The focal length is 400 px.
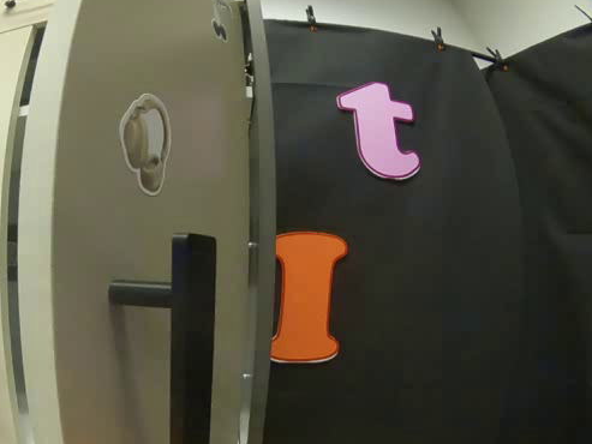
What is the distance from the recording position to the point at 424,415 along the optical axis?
590mm

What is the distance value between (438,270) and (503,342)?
22.9cm

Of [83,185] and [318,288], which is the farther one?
[318,288]

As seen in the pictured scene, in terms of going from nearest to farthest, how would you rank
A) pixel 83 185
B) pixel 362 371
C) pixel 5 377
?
pixel 83 185
pixel 5 377
pixel 362 371

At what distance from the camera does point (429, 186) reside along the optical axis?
64.7cm

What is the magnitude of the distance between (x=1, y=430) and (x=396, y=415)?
60.6 cm

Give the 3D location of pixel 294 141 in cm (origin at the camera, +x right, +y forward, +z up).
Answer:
(0.5, 60.7, 14.7)

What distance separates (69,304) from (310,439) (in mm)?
582

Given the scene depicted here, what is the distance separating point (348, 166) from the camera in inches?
24.35

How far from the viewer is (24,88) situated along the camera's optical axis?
8.27 inches

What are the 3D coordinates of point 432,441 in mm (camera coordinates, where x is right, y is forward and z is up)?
(298, 591, -430)

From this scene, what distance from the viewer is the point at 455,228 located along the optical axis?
2.122 ft

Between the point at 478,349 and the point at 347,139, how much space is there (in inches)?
18.64

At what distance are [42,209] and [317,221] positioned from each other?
20.11 inches

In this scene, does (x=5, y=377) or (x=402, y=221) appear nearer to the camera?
(x=5, y=377)

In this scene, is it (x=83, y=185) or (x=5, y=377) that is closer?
(x=83, y=185)

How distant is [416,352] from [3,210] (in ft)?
2.04

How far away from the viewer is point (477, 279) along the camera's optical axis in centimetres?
64.5

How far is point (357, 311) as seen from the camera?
0.58 metres

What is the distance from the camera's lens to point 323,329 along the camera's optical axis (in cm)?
56.9

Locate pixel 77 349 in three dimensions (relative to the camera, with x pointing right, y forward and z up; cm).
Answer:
(-6.7, 9.8, -4.4)

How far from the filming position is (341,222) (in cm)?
60.1

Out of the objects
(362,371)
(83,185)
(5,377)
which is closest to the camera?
(83,185)
